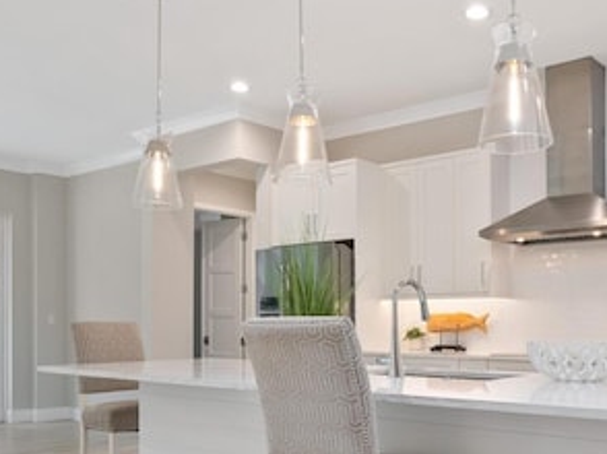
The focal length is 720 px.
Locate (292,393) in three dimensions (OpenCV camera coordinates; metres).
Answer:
(-0.03, 0.48, 2.05)

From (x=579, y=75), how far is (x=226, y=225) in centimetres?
378

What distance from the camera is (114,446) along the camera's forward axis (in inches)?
149

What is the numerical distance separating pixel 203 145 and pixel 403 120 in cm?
168

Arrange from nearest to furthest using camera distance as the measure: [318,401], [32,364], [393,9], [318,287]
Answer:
[318,401]
[318,287]
[393,9]
[32,364]

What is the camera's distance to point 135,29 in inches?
177

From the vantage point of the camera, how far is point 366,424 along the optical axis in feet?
6.08

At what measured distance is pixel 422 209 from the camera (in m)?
5.34

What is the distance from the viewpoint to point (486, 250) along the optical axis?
493 centimetres

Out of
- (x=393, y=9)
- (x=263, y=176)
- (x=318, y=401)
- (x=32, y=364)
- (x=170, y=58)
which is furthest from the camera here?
(x=32, y=364)

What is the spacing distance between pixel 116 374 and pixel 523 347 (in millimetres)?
2939

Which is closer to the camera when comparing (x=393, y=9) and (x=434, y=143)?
(x=393, y=9)

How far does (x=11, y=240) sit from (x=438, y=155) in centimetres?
479

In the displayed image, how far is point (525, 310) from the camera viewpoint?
496cm

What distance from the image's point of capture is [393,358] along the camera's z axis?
2.53 metres

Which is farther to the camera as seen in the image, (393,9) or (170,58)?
(170,58)

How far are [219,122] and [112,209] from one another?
6.79 ft

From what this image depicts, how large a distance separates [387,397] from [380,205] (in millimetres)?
3561

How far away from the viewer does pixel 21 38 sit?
467 centimetres

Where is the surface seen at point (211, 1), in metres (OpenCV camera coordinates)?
(-0.46, -1.16, 4.03)

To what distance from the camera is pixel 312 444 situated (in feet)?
6.53

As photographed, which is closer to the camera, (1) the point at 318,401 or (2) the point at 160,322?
(1) the point at 318,401

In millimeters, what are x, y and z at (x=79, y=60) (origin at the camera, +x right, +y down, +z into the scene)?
(-1425, -1043, 5032)
